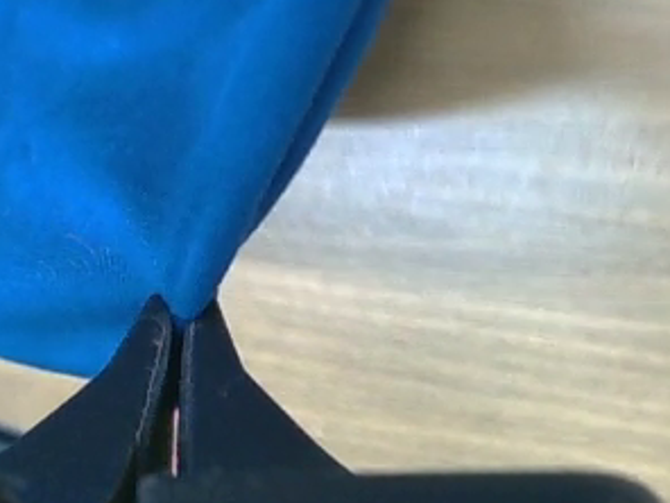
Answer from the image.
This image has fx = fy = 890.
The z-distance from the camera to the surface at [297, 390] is twelve inches.
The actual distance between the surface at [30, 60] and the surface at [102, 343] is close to four inches.
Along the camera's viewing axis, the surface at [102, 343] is six inches out.
